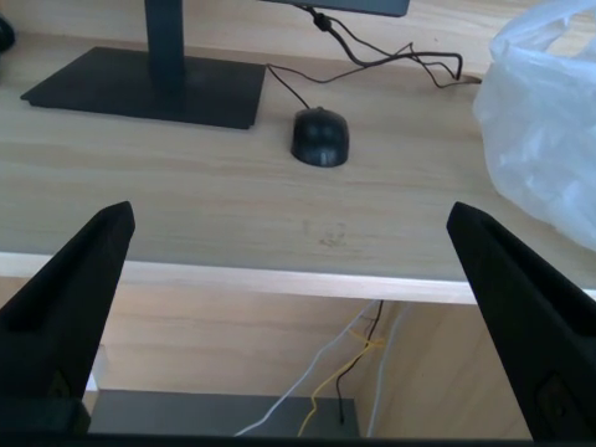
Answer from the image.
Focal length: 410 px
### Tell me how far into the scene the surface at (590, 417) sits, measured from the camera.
~0.08 m.

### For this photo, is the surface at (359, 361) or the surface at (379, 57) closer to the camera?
The surface at (379, 57).

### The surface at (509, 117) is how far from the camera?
~0.33 m.

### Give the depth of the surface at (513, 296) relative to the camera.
~0.10 m.

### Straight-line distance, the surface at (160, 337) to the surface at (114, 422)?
~0.28 m.

